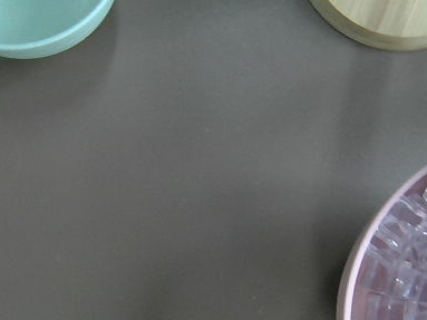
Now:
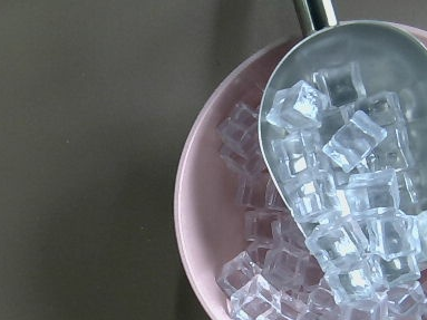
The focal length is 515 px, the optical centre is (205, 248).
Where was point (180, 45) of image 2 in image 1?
[308, 111]
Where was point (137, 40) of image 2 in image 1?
[265, 101]
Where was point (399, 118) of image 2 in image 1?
out of view
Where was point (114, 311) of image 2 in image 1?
out of view
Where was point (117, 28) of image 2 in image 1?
[245, 85]
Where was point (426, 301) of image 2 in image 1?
out of view
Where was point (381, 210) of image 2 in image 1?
out of view
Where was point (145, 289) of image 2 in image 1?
out of view
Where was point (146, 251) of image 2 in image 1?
out of view
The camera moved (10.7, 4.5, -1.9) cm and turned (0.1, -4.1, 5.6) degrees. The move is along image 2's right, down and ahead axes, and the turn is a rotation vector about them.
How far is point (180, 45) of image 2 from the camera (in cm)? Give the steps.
Match in image 1: (308, 111)
Lens distortion: small
Corrected for the turn = (308, 111) rotated by (-0.1, 4.1, -5.6) degrees = (333, 98)
Parallax in x = 333 − 180 = 153 px
Pixels from centre = 333 − 205 = 128 px
Depth = (focal length × move right − pixels from centre × move ahead) ÷ parallax = (515 × 10.7 − 128 × (-1.9)) ÷ 153 = (5510.5 − (-243.2)) ÷ 153 = 5753.7 ÷ 153 = 37.6 cm
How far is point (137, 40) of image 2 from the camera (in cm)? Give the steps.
Match in image 1: (265, 101)
Lens distortion: small
Corrected for the turn = (265, 101) rotated by (-0.1, 4.1, -5.6) degrees = (288, 93)
Parallax in x = 288 − 137 = 151 px
Pixels from centre = 288 − 205 = 83 px
Depth = (focal length × move right − pixels from centre × move ahead) ÷ parallax = (515 × 10.7 − 83 × (-1.9)) ÷ 151 = (5510.5 − (-157.7)) ÷ 151 = 5668.2 ÷ 151 = 37.5 cm
